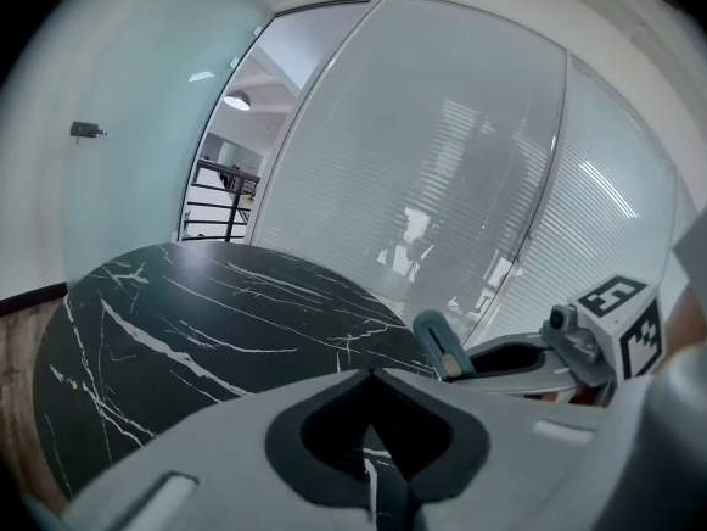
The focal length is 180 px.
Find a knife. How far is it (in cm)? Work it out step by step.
Location: (443, 344)
Opposite edges: (428, 355), (457, 338)
Apparent size = √((457 − 428)² + (355 − 338)²) = 34 px
Physical size ≈ 2.7 cm
Distance = focal length × physical size ÷ apparent size = 180 × 2.7 ÷ 34 = 14.3 cm
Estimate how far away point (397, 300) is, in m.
0.740
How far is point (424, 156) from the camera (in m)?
0.601
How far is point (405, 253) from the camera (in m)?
0.696
